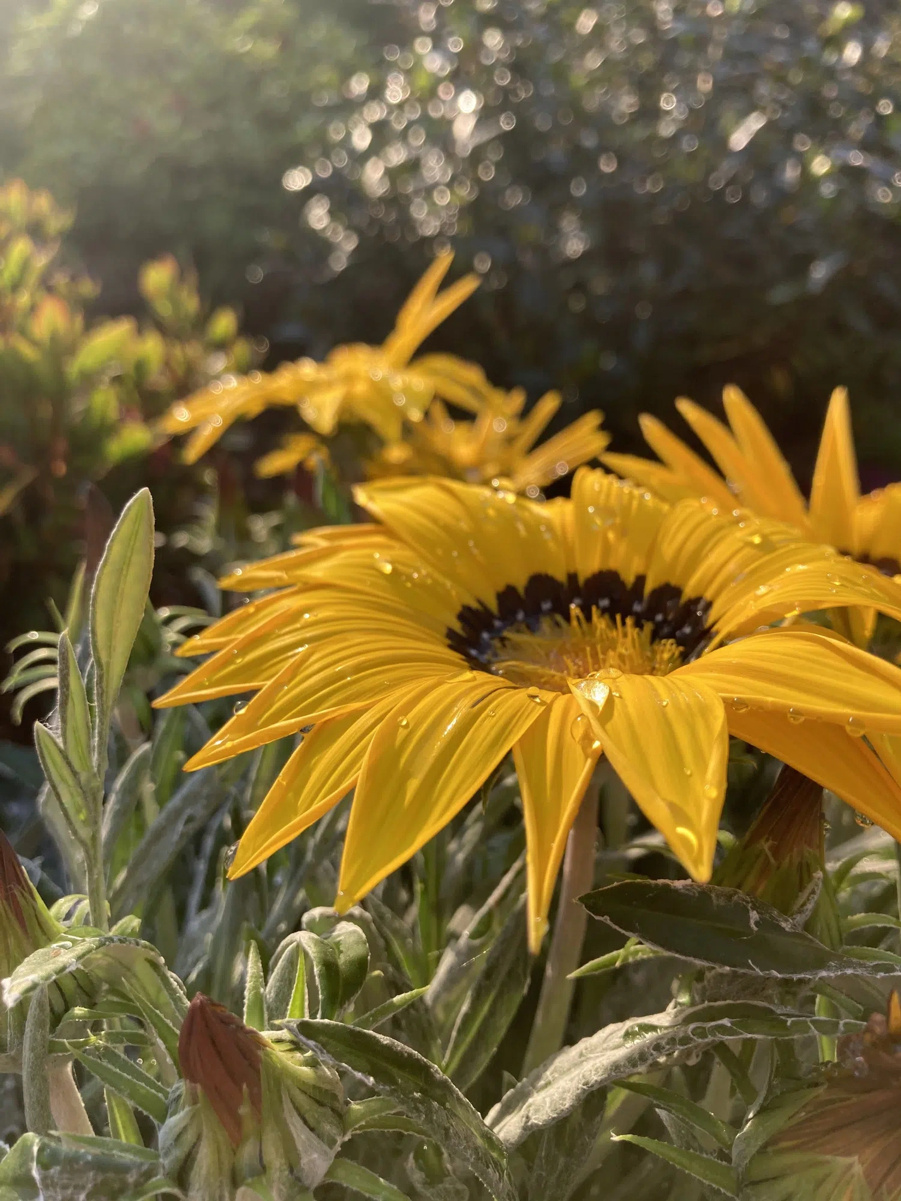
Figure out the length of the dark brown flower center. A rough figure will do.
0.03 meters

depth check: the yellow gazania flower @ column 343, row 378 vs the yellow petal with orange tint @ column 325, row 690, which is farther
the yellow gazania flower

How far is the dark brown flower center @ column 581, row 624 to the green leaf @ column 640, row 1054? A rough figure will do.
0.07 meters

